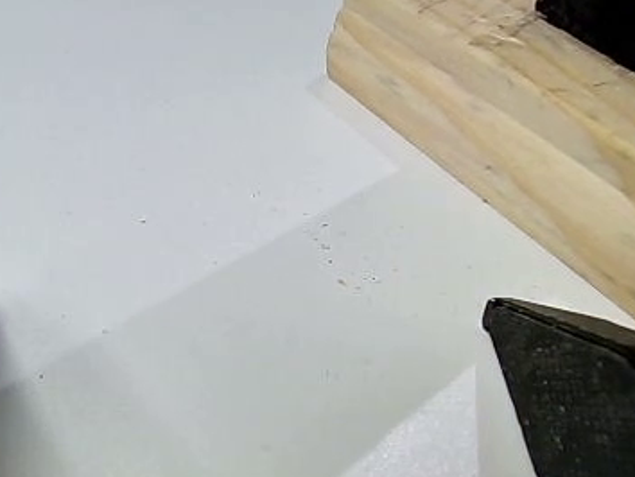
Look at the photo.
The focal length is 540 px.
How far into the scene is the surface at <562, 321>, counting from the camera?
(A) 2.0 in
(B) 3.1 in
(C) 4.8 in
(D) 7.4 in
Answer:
B
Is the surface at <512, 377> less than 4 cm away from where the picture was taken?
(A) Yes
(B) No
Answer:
B
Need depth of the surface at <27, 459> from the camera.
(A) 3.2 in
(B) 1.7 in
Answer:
A
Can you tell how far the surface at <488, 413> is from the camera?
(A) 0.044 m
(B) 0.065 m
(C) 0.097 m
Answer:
C
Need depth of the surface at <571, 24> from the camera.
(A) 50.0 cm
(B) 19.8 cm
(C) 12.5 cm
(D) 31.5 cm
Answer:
C
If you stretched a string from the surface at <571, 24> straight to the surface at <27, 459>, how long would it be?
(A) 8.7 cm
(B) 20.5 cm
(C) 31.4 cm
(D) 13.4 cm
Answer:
D
